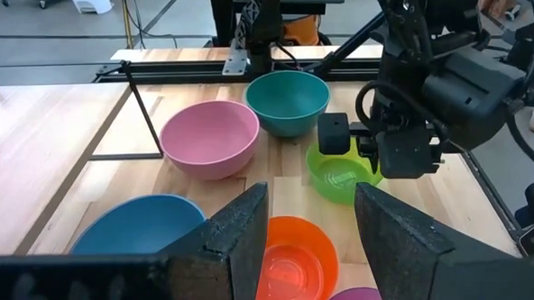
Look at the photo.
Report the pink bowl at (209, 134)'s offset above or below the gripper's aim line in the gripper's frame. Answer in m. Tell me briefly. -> It's 0.10 meters down.
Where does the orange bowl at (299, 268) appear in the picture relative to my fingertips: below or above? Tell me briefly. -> The orange bowl at (299, 268) appears below the fingertips in the picture.
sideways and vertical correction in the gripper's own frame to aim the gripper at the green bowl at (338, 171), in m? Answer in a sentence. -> It's 0.07 meters to the right and 0.15 meters down in the gripper's frame.
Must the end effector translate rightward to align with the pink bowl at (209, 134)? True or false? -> False.
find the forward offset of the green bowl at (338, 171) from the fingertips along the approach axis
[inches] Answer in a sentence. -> Along the tool axis, the green bowl at (338, 171) sits beyond the tool tip by 13 inches.
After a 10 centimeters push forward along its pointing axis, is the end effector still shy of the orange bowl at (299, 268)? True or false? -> True.
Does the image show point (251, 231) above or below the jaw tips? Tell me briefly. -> In the image, point (251, 231) is below the jaw tips.
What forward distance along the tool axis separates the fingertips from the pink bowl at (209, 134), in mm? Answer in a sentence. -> Along the tool axis, the pink bowl at (209, 134) sits beyond the tool tip by 380 millimeters.
